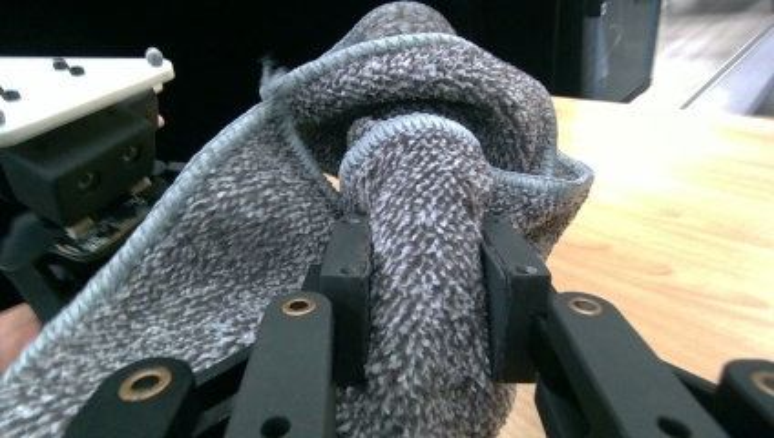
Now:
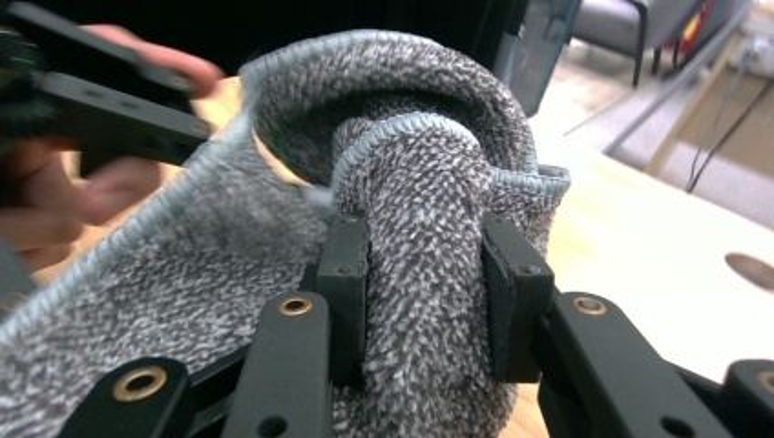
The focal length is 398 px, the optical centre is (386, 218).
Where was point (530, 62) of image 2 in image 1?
[625, 35]
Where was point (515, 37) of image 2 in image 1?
[598, 18]
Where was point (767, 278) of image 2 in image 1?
out of view
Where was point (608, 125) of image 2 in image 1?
[750, 69]
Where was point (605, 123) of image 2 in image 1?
[745, 68]
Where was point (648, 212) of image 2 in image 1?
out of view
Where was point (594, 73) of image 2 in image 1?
[716, 16]
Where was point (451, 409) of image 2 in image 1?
moved
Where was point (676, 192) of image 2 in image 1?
out of view
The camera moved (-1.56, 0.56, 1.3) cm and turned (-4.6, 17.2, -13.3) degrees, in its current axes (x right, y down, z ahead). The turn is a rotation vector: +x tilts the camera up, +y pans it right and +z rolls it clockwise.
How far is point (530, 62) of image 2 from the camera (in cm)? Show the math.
In image 1: (625, 35)
Lens distortion: small
Without the rotation = (625, 35) rotated by (4.6, -17.2, 13.3) degrees = (523, 64)
Disparity in x = 523 − 530 = -7 px, too small to triangulate
Depth by eye ≈ 168.9 cm
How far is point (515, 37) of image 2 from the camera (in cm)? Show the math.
In image 1: (598, 18)
Lens distortion: small
Without the rotation = (598, 18) rotated by (4.6, -17.2, 13.3) degrees = (507, 41)
Disparity in x = 507 − 515 = -8 px, too small to triangulate
Depth by eye ≈ 135.7 cm
